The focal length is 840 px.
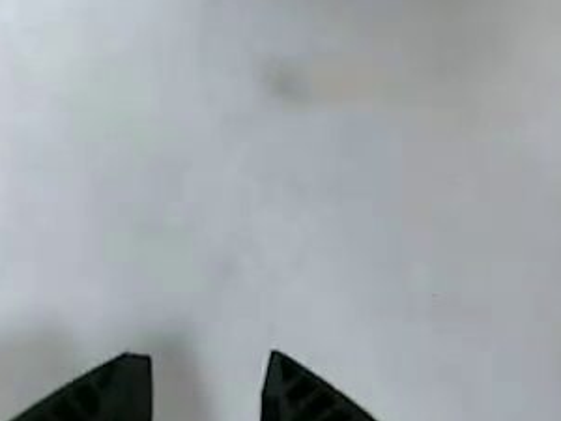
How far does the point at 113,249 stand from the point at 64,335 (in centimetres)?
1.7

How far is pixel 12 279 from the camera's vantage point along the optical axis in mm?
140

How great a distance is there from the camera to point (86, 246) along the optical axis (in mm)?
142

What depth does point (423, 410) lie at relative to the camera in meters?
0.14

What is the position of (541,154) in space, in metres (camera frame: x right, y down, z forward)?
(0.044, -0.009, 0.152)

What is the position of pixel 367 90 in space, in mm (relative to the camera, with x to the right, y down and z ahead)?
(15, -21, 151)

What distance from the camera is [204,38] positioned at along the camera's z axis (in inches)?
5.95

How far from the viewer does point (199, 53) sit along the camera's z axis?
151 mm

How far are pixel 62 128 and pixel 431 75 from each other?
0.213 feet

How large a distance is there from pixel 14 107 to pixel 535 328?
3.82 inches

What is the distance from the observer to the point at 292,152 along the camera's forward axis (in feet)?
0.49

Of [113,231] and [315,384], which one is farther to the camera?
[113,231]

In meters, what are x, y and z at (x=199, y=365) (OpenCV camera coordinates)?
(-0.014, 0.026, 0.140)

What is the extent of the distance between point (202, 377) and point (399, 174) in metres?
0.05

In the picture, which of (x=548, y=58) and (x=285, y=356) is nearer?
(x=285, y=356)

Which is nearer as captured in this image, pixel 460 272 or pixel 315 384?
pixel 315 384

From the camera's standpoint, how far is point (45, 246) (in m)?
0.14

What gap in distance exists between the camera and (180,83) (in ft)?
0.49

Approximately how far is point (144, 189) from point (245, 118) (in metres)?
0.02

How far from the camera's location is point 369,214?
14.7 centimetres

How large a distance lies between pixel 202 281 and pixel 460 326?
4.4cm
